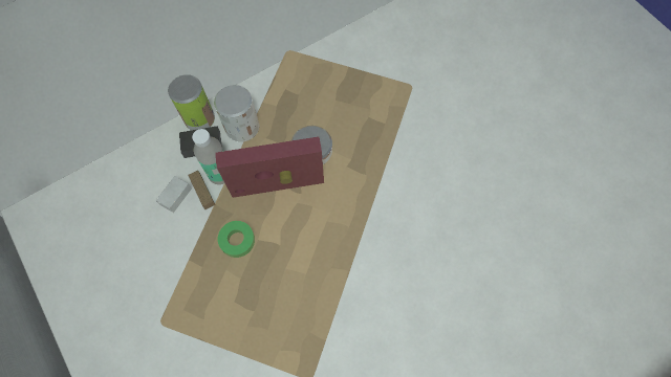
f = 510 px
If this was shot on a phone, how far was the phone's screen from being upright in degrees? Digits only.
67
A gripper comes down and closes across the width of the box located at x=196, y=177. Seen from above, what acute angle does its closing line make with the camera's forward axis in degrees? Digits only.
62
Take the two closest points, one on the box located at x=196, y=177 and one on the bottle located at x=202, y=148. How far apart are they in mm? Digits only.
11
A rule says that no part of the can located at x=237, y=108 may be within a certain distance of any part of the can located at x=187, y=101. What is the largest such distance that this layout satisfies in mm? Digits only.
26
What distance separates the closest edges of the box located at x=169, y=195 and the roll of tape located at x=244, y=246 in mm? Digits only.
109
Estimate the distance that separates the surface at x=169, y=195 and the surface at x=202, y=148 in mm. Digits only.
153
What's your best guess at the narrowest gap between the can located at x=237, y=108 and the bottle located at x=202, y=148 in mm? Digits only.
51
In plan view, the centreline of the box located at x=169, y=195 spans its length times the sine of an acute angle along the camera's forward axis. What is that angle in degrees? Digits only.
60
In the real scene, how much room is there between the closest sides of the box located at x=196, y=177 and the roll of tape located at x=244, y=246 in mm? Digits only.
55
